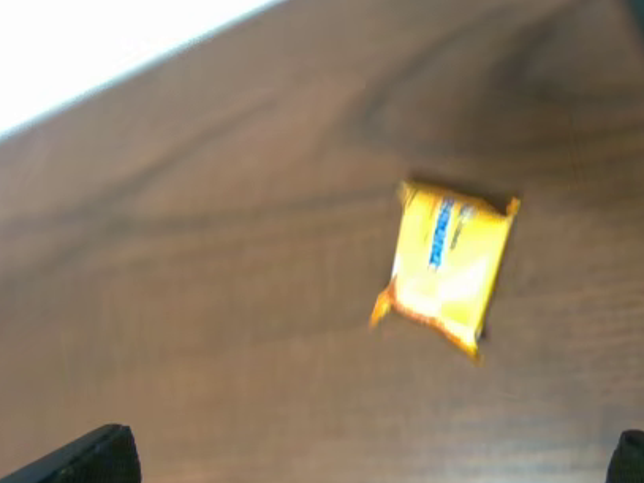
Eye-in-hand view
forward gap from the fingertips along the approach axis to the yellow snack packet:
15cm
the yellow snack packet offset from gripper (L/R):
4cm to the right
